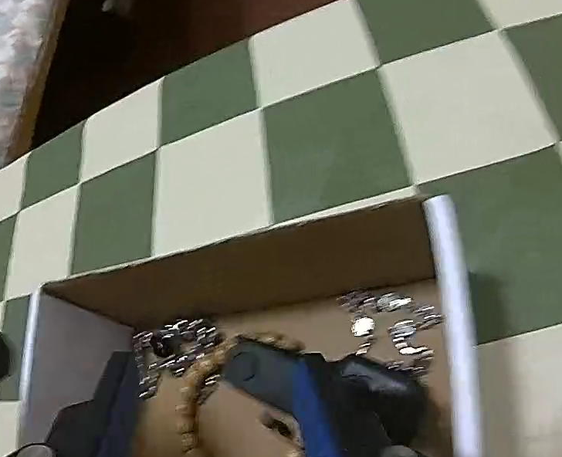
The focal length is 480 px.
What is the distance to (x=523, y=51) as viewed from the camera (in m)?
0.219

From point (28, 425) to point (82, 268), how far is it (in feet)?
0.448

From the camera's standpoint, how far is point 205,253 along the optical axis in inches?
6.70

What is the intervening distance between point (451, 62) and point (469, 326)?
16.8 cm

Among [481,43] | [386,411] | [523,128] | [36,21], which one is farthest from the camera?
[36,21]

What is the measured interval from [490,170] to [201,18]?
105.6cm

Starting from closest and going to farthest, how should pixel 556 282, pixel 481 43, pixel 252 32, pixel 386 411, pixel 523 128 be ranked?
1. pixel 386 411
2. pixel 556 282
3. pixel 523 128
4. pixel 481 43
5. pixel 252 32

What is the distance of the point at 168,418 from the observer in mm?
221

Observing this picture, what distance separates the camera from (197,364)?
0.720 ft

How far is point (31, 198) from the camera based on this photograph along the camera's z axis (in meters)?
0.348

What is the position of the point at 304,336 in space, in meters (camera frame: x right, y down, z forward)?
(0.011, 0.048, 0.210)

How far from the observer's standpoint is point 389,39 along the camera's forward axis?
258 mm

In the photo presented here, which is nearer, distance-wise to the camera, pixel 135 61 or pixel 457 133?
pixel 457 133

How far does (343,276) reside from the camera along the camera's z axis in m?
0.192

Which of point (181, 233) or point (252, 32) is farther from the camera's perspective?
point (252, 32)

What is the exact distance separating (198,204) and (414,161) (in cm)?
12.3

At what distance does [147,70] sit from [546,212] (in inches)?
42.59

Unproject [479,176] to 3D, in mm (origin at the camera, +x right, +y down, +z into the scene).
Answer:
(92, -24, 206)

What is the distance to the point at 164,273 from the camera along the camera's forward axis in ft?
0.607

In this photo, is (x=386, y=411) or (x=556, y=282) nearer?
(x=386, y=411)

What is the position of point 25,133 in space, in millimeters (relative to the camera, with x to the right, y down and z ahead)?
(-334, -130, 556)

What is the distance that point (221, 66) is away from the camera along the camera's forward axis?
1.015ft

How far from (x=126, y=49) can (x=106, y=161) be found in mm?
1011
